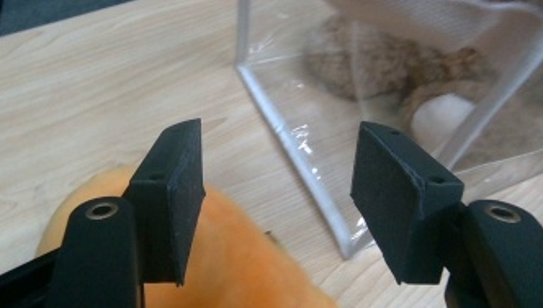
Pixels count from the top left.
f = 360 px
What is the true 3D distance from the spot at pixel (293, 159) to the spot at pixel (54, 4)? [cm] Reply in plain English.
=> The vector from the spot at pixel (293, 159) to the spot at pixel (54, 4) has a length of 141.5 centimeters.
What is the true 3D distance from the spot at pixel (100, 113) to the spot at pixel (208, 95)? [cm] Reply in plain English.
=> The vector from the spot at pixel (100, 113) to the spot at pixel (208, 95) has a length of 9.5 centimeters.
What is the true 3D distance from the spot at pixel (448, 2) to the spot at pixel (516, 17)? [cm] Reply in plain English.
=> The vector from the spot at pixel (448, 2) to the spot at pixel (516, 17) has a length of 2.2 centimeters.
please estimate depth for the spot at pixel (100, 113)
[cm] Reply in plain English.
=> From the viewpoint of this photo, the spot at pixel (100, 113) is 29.7 centimeters away.
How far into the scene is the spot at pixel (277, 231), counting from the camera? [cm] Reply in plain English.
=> The camera is separated from the spot at pixel (277, 231) by 25.9 centimeters.
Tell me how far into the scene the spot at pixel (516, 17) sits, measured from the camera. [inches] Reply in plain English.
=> In camera coordinates, the spot at pixel (516, 17) has a depth of 5.0 inches.
